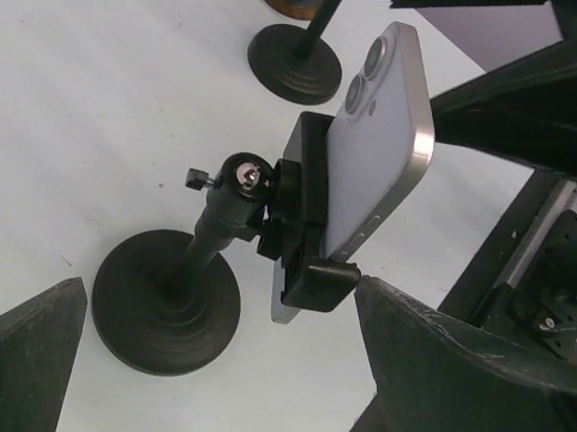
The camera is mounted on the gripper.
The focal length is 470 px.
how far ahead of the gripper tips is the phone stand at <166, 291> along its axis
10.2 centimeters
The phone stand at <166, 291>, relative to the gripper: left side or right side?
left
